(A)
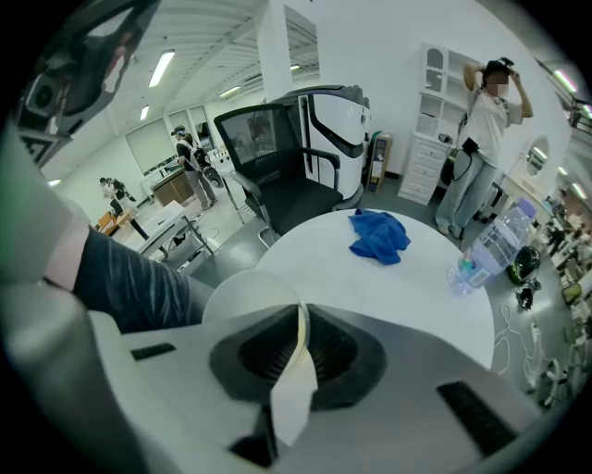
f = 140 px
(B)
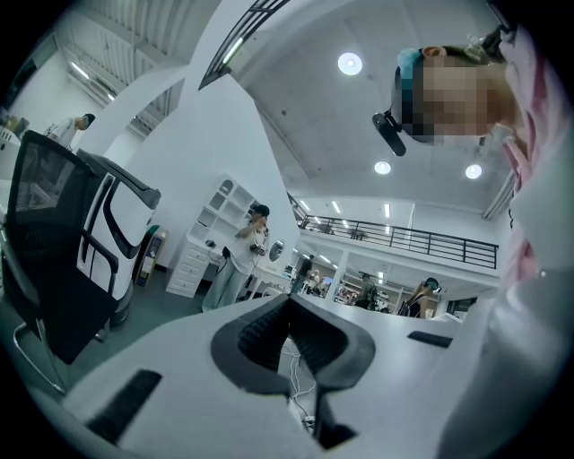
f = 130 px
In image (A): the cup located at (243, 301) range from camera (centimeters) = 12.9
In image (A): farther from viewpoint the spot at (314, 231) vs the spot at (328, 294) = spot at (314, 231)
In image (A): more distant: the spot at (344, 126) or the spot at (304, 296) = spot at (344, 126)
